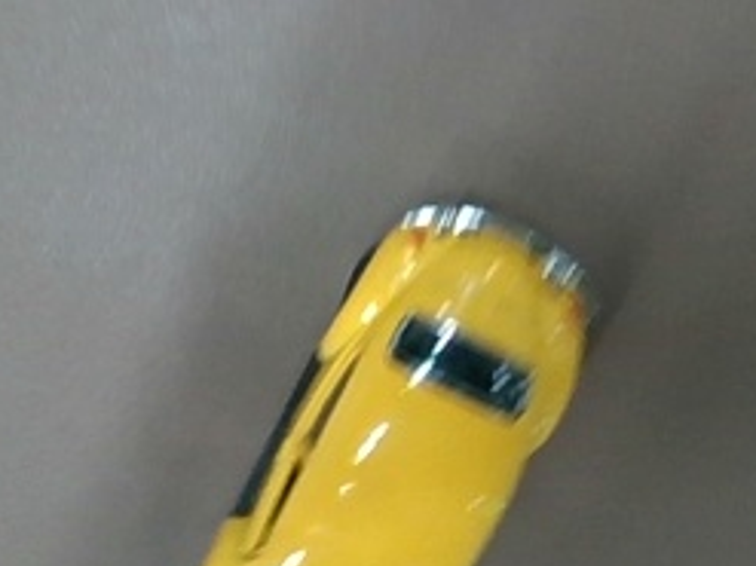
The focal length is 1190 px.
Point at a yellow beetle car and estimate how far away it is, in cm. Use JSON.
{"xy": [442, 368], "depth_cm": 21.2}
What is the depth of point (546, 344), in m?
0.218
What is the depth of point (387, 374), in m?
0.213
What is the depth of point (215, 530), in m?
0.246
